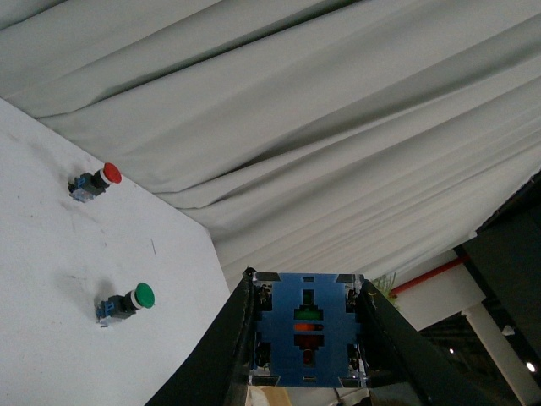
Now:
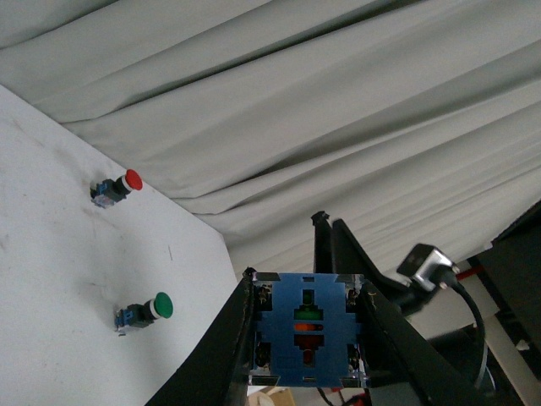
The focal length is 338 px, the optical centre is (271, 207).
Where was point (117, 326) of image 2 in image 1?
[99, 318]
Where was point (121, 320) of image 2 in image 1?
[102, 312]
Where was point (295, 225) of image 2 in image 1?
[281, 216]
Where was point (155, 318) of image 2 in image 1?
[136, 308]
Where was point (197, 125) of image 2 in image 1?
[175, 118]
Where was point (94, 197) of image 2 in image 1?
[72, 191]
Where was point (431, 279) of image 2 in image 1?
moved
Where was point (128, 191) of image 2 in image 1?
[107, 184]
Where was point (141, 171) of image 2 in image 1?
[121, 165]
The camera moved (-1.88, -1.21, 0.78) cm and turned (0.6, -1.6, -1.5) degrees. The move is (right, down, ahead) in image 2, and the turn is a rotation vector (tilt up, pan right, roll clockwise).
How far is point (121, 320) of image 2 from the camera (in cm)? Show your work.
Match in image 1: (102, 312)
Lens distortion: small
With the camera's turn undone = (102, 312) rotated by (-0.6, 1.6, 1.5) degrees = (110, 310)
Parallax in x = 110 - 121 = -11 px
Pixels from centre = 110 - 271 = -161 px
Depth = (focal length * move right - pixels from centre * move ahead) / parallax = (338 * (-1.88) - (-161) * 0.78) / (-11) = (-635.44 - (-125.58)) / (-11) = -509.86 / (-11) = 46.4 cm
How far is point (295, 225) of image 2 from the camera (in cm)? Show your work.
Match in image 1: (281, 216)
Lens distortion: small
With the camera's turn undone = (281, 216) rotated by (-0.6, 1.6, 1.5) degrees = (290, 220)
Parallax in x = 290 - 295 = -5 px, too small to triangulate
Depth by eye ≈ 107.1 cm
